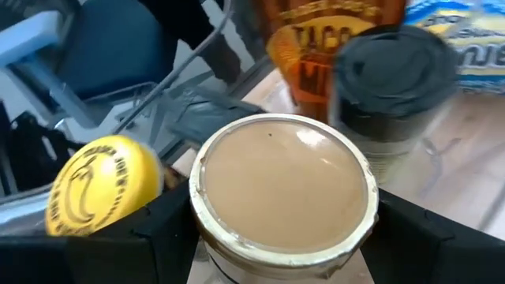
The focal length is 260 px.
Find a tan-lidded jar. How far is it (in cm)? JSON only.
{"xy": [282, 192], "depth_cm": 8.0}
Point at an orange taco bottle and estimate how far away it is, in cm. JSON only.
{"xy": [316, 35], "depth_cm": 14.1}
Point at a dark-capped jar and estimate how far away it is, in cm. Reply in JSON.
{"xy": [395, 75], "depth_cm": 9.4}
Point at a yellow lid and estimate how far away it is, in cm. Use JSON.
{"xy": [102, 196], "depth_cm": 9.8}
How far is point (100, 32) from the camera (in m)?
0.921
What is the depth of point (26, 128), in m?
0.325
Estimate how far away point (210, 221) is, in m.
0.071
